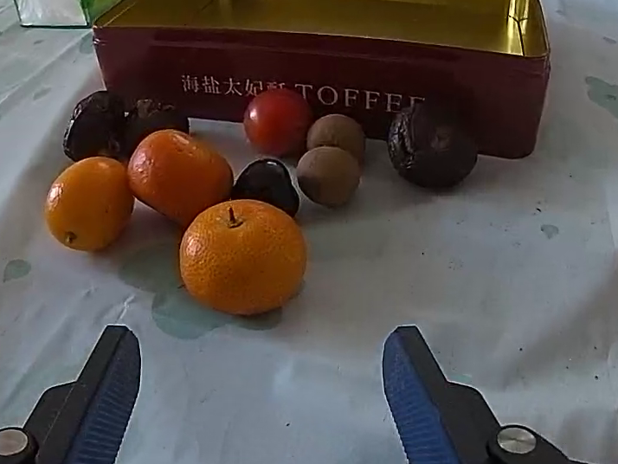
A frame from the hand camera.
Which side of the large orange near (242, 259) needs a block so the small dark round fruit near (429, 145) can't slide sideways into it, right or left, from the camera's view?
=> Right.
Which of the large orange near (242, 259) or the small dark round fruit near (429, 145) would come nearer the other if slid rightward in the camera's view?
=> The large orange.
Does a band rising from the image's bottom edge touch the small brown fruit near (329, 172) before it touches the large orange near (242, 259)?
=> No.
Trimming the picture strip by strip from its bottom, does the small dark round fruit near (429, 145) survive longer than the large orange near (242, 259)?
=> Yes.
